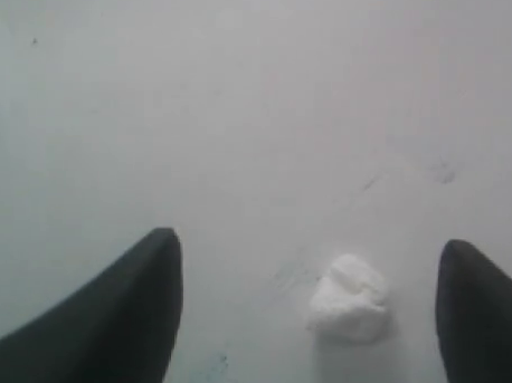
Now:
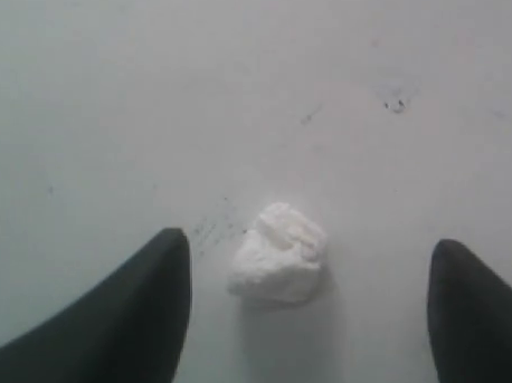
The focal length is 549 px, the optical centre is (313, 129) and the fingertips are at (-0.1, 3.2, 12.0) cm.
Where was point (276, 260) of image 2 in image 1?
[348, 302]
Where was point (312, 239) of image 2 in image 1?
[377, 286]
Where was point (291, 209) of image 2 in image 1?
[358, 260]
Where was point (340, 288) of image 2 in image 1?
[401, 331]
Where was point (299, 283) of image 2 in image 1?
[368, 323]
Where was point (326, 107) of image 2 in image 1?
[386, 176]
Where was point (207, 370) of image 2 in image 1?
out of view
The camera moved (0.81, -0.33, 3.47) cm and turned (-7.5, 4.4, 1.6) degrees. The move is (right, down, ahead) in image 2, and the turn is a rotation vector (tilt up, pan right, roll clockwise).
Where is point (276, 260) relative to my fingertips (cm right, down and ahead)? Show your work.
In image 1: (348, 302)
Lens distortion: small
Without the rotation = (348, 302) rotated by (7.5, -4.4, -1.6) degrees = (309, 225)
Parallax in y = 225 - 260 = -35 px
Pixels from centre = 225 - 129 = 96 px
Depth = (focal length * move down - pixels from centre * move ahead) / parallax = (549 * (-0.33) - 96 * 3.47) / (-35) = (-181.17 - 333.12) / (-35) = -514.29 / (-35) = 14.7 cm
Right of the camera = (x - centre x) * depth / focal length = (276 - 313) * 14.7 / 549 = -1.0 cm
Down from the camera = (y - centre y) * depth / focal length = (260 - 129) * 14.7 / 549 = 3.5 cm
From the fingertips = (right, down, depth) - fingertips = (-1.0, 3.5, 14.7) - (-0.1, 3.2, 12.0) = (-0.9, 0.3, 2.7) cm
Would closing now pinch that exact spot? no
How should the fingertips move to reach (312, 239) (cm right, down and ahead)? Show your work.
In image 1: (377, 286)
Lens distortion: small
Without the rotation = (377, 286) rotated by (7.5, -4.4, -1.6) degrees = (337, 209)
Parallax in y = 209 - 239 = -30 px
Pixels from centre = 209 - 129 = 80 px
Depth = (focal length * move down - pixels from centre * move ahead) / parallax = (549 * (-0.33) - 80 * 3.47) / (-30) = (-181.17 - 277.6) / (-30) = -458.77 / (-30) = 15.3 cm
Right of the camera = (x - centre x) * depth / focal length = (312 - 313) * 15.3 / 549 = 0.0 cm
Down from the camera = (y - centre y) * depth / focal length = (239 - 129) * 15.3 / 549 = 3.1 cm
From the fingertips = (right, down, depth) - fingertips = (0.0, 3.1, 15.3) - (-0.1, 3.2, 12.0) = (0.1, -0.1, 3.3) cm
Would closing now pinch that exact spot? no
